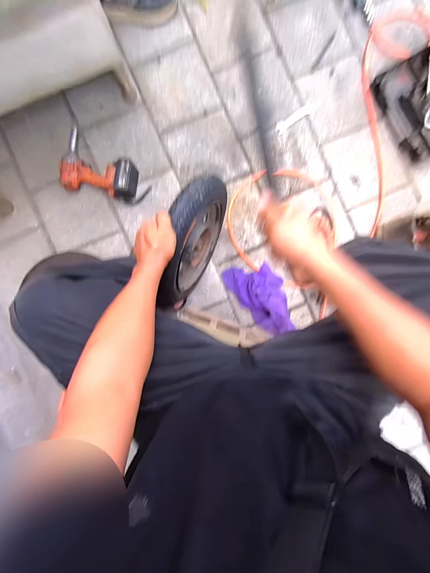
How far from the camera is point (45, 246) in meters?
0.834

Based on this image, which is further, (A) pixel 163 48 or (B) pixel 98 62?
(A) pixel 163 48

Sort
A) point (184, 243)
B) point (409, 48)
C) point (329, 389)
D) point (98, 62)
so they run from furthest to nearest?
point (409, 48)
point (98, 62)
point (184, 243)
point (329, 389)

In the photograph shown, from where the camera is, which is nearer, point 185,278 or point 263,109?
point 185,278

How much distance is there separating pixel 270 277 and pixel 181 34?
87.8cm

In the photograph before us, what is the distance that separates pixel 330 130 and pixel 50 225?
102.7 cm

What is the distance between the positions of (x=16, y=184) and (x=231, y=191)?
29.04 inches

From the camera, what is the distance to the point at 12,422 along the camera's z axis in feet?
2.610

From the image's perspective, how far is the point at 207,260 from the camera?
819 millimetres

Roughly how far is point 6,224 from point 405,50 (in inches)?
57.55

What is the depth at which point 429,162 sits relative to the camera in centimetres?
82.3

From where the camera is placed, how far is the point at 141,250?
472 mm

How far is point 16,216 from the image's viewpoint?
83.9 cm

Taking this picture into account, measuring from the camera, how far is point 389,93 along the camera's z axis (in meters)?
0.798

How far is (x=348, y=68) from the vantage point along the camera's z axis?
0.820m

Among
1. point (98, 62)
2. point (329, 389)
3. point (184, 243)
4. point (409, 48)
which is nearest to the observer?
point (329, 389)

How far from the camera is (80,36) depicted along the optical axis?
22.71 inches

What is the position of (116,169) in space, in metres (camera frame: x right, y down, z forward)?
(-0.310, -0.372, 0.765)

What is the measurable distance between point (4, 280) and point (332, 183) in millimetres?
1186

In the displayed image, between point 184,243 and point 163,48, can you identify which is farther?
point 163,48

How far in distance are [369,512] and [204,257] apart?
27.00 inches

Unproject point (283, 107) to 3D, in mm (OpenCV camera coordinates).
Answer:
(236, -615, 832)

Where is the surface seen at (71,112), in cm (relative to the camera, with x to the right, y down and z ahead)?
(-49.3, -59.9, 83.0)
